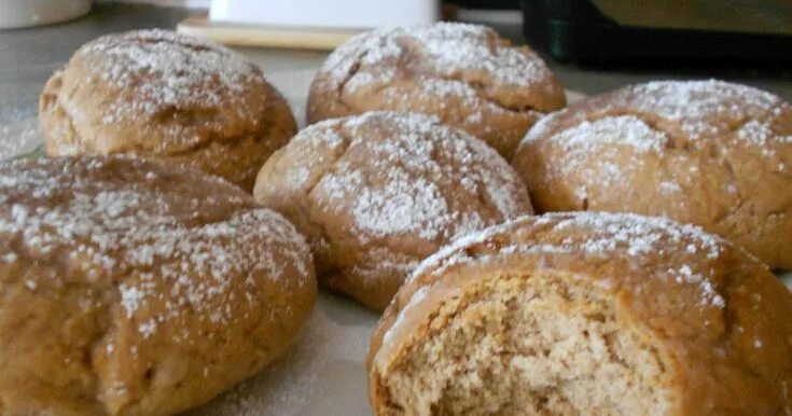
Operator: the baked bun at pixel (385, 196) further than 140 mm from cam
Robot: yep
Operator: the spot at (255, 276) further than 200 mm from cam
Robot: yep
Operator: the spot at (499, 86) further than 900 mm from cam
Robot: nope
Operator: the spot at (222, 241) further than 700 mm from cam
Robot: nope
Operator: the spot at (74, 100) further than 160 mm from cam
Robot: yep
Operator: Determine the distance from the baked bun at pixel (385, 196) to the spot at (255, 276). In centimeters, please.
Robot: 5.1
